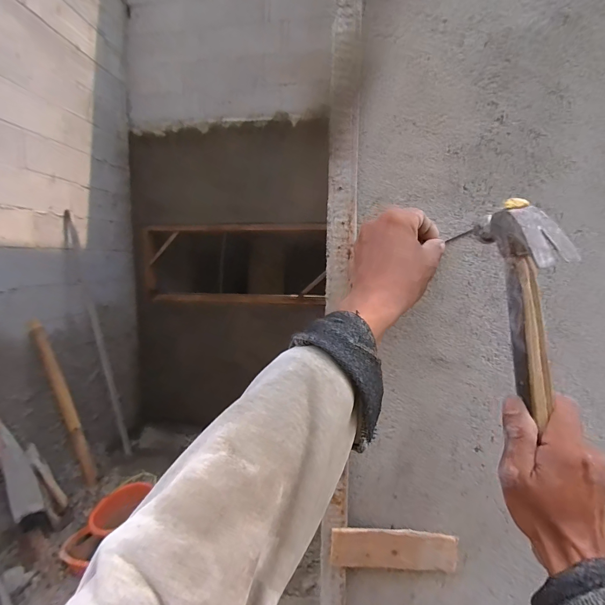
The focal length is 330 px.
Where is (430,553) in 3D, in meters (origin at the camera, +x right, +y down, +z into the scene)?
(0.153, 0.301, 0.397)

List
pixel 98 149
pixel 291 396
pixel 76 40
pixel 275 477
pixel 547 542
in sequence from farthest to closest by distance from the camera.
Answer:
pixel 98 149 → pixel 76 40 → pixel 547 542 → pixel 291 396 → pixel 275 477

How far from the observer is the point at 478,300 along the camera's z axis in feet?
1.180

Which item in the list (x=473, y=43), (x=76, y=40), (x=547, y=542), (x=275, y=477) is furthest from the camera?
(x=76, y=40)

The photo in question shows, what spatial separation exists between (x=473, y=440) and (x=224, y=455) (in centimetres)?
30.7

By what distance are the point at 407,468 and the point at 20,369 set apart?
1.825m

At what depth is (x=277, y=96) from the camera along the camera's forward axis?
87.77 inches

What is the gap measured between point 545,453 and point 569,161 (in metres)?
0.275

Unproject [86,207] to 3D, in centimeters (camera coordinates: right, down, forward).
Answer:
(-128.4, -56.3, 196.9)

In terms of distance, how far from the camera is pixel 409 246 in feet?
0.942

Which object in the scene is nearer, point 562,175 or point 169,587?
point 169,587

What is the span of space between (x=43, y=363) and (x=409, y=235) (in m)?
1.950

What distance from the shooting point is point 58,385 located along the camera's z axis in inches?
67.96

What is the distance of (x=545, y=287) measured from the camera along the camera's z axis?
1.136ft

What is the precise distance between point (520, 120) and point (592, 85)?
66 millimetres

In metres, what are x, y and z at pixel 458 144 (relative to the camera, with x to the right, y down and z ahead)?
(0.161, -0.163, 0.343)

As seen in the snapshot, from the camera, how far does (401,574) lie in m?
0.416

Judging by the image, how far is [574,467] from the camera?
242 mm

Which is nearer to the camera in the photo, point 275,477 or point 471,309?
point 275,477

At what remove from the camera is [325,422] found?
0.216 m

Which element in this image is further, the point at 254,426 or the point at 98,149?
the point at 98,149

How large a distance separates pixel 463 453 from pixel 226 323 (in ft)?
7.697

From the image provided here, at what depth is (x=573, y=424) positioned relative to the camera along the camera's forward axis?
25.5 cm
